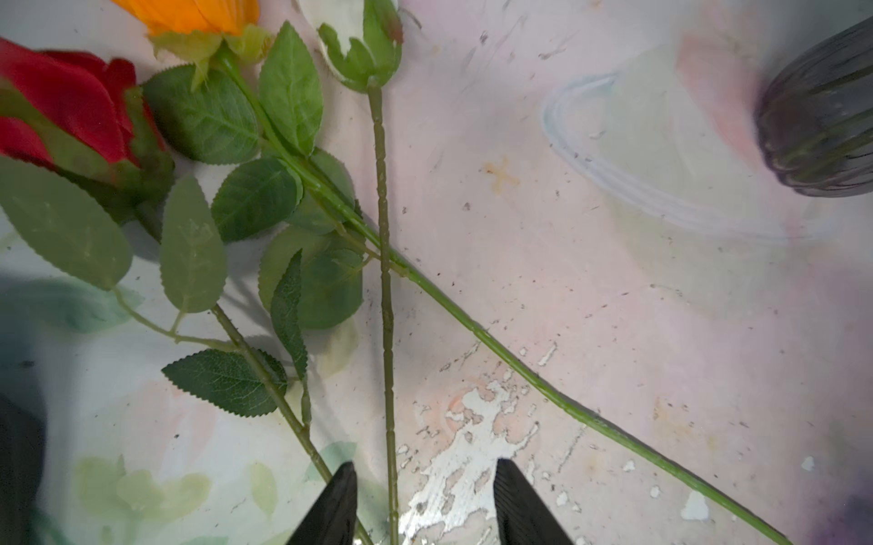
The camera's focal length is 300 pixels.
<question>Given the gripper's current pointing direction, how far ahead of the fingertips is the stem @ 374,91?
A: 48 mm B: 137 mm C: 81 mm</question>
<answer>B: 137 mm</answer>
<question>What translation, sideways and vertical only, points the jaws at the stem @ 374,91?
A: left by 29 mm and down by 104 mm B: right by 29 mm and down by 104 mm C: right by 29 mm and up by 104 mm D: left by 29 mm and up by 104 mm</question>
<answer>D: left by 29 mm and up by 104 mm</answer>
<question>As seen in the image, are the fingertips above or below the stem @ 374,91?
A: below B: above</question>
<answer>A: below</answer>
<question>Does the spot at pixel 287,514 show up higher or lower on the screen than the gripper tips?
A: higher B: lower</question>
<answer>B: lower</answer>
